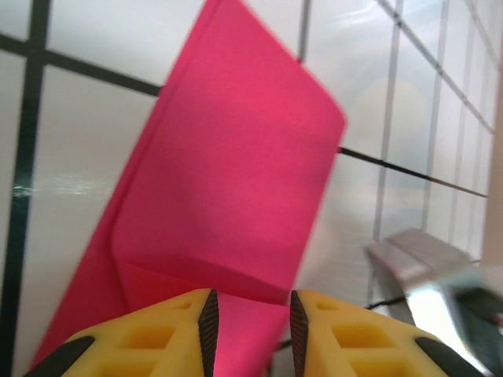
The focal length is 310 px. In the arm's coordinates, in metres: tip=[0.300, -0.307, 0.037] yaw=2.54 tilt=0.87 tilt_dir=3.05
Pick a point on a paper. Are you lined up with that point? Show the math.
Paper: at (229, 181)
Going straight down, the gripper lands at: (202, 281)
Error right in the image ≈ 0.012 m
Error up in the image ≈ 0.035 m
Image right, in the arm's axes = (cos(yaw), sin(yaw)) = (cos(2.54), sin(2.54)) = (-0.824, 0.566)
Image up, in the arm's axes = (-sin(yaw), cos(yaw)) = (-0.566, -0.824)
Move = error right · image right + error up · image up = 0.012 · (-0.824, 0.566) + 0.035 · (-0.566, -0.824) = (-0.030, -0.022) m
New position = tip + move = (0.300, -0.307) + (-0.030, -0.022) = (0.270, -0.329) m
Length of the move = √((-0.030)² + (-0.022)²) = 0.037 m
Lined up (within 0.02 m)? 0.037 ≥ 0.02, so no
